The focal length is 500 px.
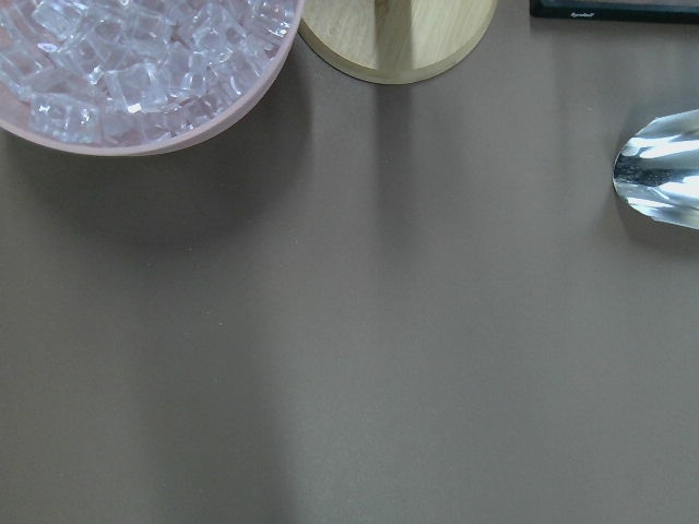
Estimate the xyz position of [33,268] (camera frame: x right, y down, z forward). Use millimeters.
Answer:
(-213, 5, 339)

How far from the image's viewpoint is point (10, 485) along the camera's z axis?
1.104 feet

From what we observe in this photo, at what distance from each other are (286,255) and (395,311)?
0.085 m

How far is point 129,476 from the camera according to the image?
1.120 ft

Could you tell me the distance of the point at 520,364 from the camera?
0.357 m

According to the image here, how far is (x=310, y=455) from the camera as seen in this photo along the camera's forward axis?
1.143ft

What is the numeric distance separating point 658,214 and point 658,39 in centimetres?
12.8

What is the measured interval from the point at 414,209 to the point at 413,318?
76mm

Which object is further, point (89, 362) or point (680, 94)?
point (680, 94)

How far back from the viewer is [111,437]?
0.341m

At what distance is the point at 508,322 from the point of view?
356 millimetres

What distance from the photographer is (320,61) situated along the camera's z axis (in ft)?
1.149

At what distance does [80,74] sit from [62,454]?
0.246 m

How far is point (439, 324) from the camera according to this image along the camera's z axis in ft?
1.161

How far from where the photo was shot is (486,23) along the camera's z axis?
13.78 inches

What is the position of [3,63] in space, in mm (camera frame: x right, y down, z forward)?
(-190, -108, 275)

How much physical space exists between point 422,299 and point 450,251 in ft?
0.129

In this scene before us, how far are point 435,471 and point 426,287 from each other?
0.128m

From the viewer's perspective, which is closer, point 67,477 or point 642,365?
point 67,477

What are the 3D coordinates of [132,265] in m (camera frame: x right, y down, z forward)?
(-0.148, 0.004, 0.342)
